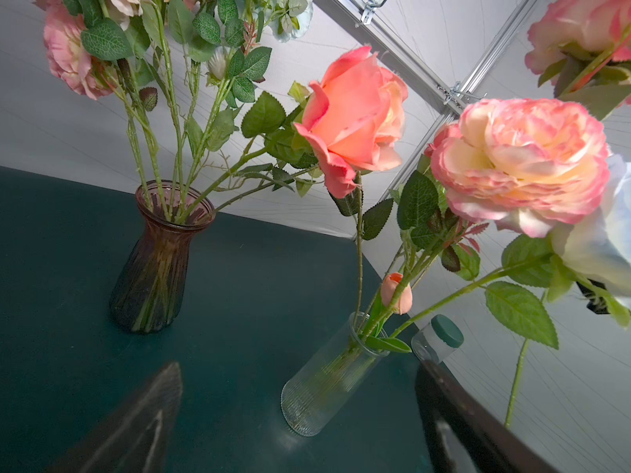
### The dark ribbed vase located at column 147, row 294, relative to the gripper: left side or right side? Format: JSON
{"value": "left"}

### How far is it, along the gripper's heading, from the fingertips to the dark ribbed vase located at column 147, row 294? In cm, please. Format: JSON
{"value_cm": 24.0}

